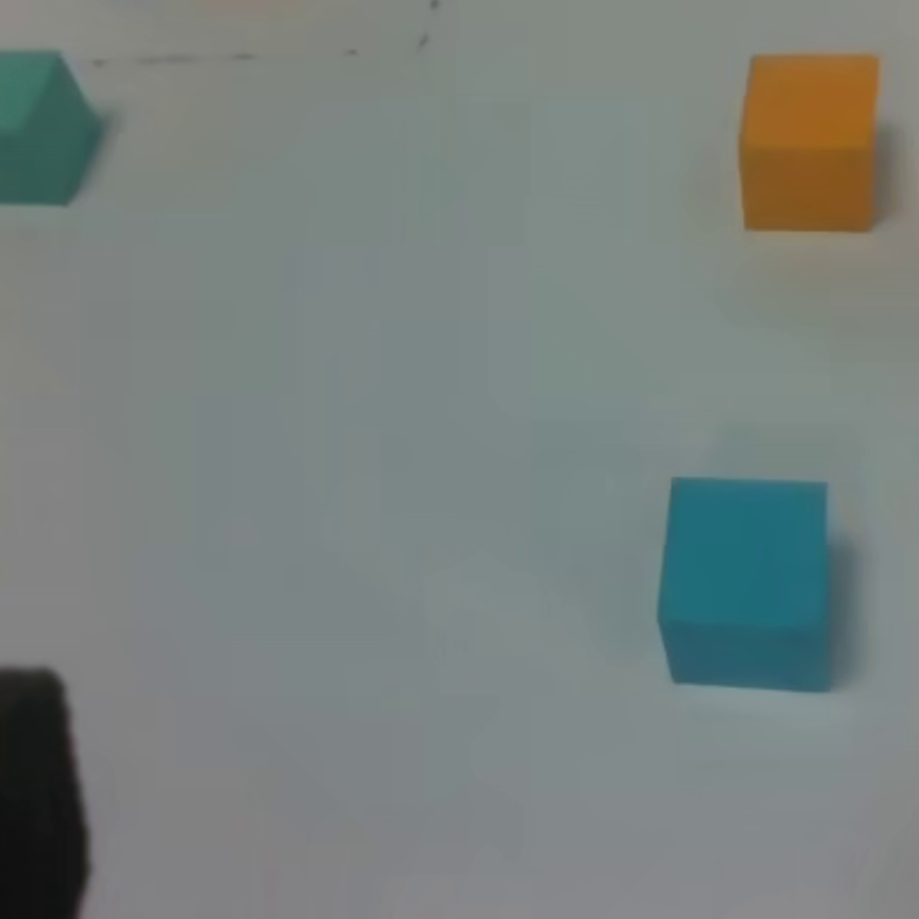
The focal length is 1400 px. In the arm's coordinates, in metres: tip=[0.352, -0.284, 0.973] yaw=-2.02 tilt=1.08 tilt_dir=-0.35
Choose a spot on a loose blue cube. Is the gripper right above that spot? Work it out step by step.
Loose blue cube: pixel (747, 581)
Spot straight below the gripper: below the picture
Gap right in the picture ≈ 0.014 m
Gap up in the picture ≈ 0.129 m
Picture right, in the arm's axes = (cos(yaw), sin(yaw)) = (cos(-2.02), sin(-2.02)) = (-0.434, -0.901)
Picture up, in the arm's axes = (-sin(yaw), cos(yaw)) = (0.901, -0.434)
Move = gap right * picture right + gap up * picture up = 0.014 * (-0.434, -0.901) + 0.129 * (0.901, -0.434) = (0.110, -0.069) m
Target = tip + move = (0.352, -0.284) + (0.110, -0.069) = (0.462, -0.353) m
Length of the move = sqrt(0.110^2 + (-0.069)^2) = 0.130 m
Lined up (within 0.02 m)? 0.130 >= 0.02, so no
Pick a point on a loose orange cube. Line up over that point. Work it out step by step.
Loose orange cube: pixel (807, 143)
Spot straight below the gripper: below the picture
Gap right in the picture ≈ 0.049 m
Gap up in the picture ≈ 0.273 m
Picture right, in the arm's axes = (cos(yaw), sin(yaw)) = (cos(-2.02), sin(-2.02)) = (-0.434, -0.901)
Picture up, in the arm's axes = (-sin(yaw), cos(yaw)) = (0.901, -0.434)
Move = gap right * picture right + gap up * picture up = 0.049 * (-0.434, -0.901) + 0.273 * (0.901, -0.434) = (0.225, -0.163) m
Target = tip + move = (0.352, -0.284) + (0.225, -0.163) = (0.577, -0.447) m
Length of the move = sqrt(0.225^2 + (-0.163)^2) = 0.278 m
Lined up before the move (within 0.02 m)? 0.278 >= 0.02, so no
